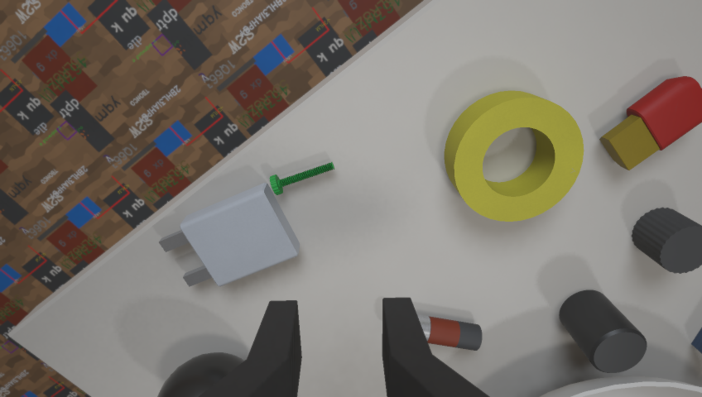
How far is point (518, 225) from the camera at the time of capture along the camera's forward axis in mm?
224

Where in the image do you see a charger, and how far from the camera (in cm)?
(236,236), 20.6 cm

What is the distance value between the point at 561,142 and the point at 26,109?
1.080 metres

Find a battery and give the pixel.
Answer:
(451, 332)

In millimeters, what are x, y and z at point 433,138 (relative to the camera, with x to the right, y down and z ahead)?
(39, -28, 205)

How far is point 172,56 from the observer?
0.889 m

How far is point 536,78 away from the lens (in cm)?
19.6

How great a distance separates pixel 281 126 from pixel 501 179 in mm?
109

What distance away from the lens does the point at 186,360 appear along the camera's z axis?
9.86 inches

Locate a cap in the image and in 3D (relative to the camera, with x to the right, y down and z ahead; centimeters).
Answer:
(670, 240), at (15.1, 2.0, 20.5)

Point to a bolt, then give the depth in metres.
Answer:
(297, 177), 0.204 metres

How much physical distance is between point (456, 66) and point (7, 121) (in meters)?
1.076

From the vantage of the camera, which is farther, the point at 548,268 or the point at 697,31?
the point at 548,268

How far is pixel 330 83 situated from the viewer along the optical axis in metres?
0.195

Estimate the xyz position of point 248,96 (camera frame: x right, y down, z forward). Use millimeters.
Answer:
(-217, -217, 924)

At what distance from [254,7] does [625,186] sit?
0.810 m

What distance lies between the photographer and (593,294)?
0.235 m

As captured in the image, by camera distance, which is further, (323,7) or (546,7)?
(323,7)

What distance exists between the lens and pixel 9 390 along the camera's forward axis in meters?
1.208

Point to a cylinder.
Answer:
(602,332)

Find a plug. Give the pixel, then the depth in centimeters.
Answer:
[656,121], 19.2 centimeters

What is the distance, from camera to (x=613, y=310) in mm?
223

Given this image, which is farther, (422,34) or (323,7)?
(323,7)
